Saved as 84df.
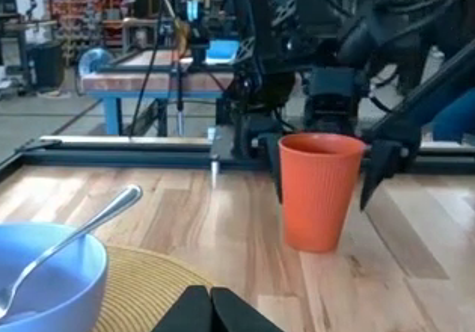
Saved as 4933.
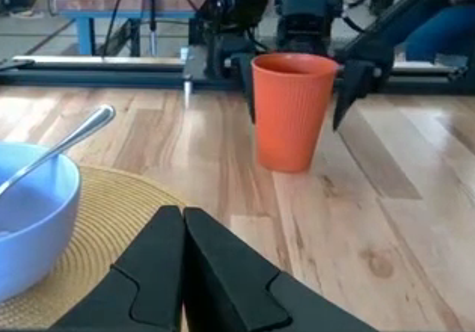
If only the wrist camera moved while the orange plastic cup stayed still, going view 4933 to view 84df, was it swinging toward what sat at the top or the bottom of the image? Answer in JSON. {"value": "the top"}
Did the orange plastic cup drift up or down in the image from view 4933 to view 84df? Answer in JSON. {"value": "down"}
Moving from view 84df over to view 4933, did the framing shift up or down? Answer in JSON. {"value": "down"}
